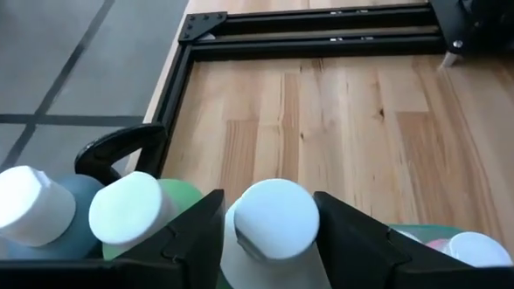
end effector tip to the white-capped bottle at x=273, y=219 distance: 0.019 m
